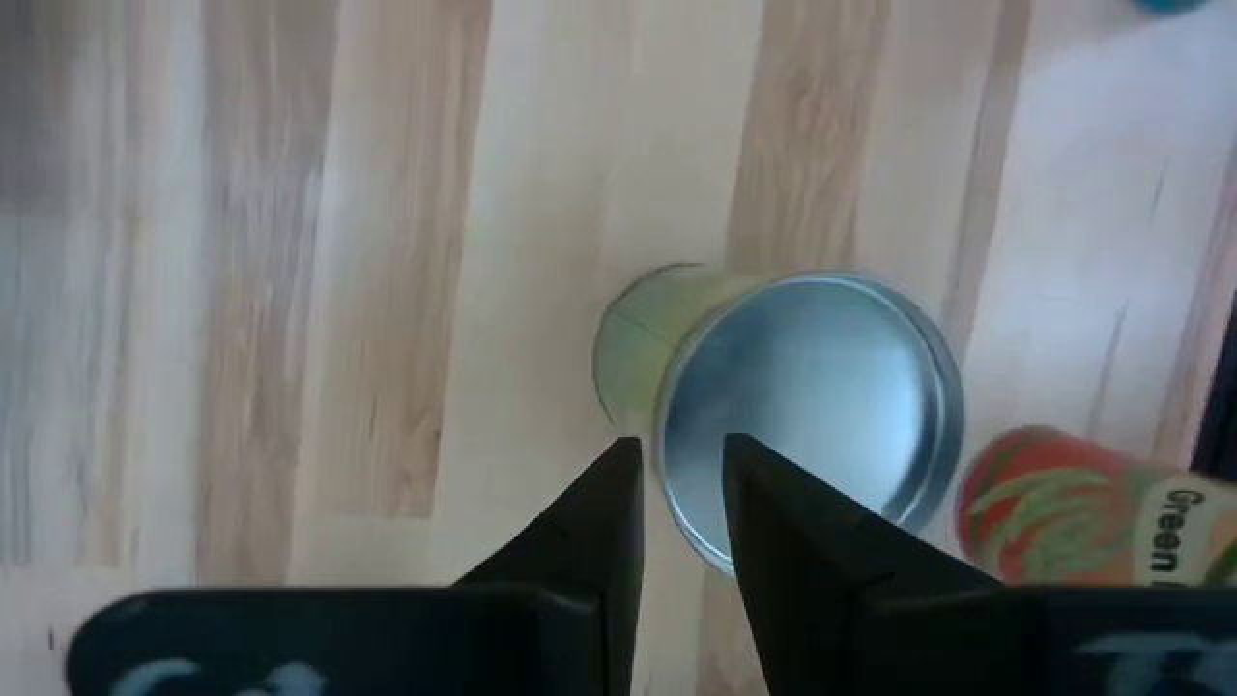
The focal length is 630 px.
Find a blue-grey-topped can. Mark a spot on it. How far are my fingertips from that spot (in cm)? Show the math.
Where the fingertips would meet: at (682, 465), depth ≈ 11.0 cm
Blue-grey-topped can: at (801, 360), depth ≈ 13.3 cm
Forward = object depth − fingertip depth = 13.3 − 11.0 = 2.3 cm
Right of the fingertips ≈ 2.7 cm
Down from the fingertips ≈ -1.8 cm
Distance = √(forward² + right² + down²) = √(2.3² + 2.7² + (-1.8)²) = 4.0 cm
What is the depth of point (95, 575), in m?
0.191
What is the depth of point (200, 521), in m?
0.195
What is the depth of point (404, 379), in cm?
20.1
